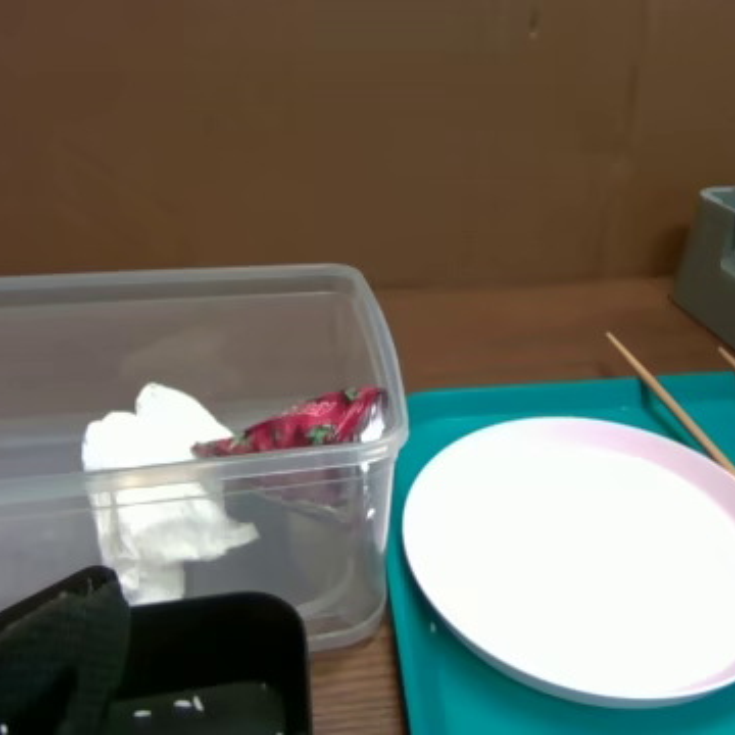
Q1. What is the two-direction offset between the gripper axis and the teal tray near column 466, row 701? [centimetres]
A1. right: 0.8 cm / down: 16.2 cm

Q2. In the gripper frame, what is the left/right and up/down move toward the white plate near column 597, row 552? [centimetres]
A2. right: 7.5 cm / down: 15.6 cm

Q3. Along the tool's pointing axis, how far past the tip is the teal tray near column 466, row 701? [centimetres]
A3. 10.8 cm

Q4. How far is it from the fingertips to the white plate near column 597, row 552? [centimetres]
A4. 25.5 cm

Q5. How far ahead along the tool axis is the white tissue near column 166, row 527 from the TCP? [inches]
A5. 4.6 in

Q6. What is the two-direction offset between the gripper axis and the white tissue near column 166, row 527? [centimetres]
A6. left: 10.1 cm / down: 8.4 cm

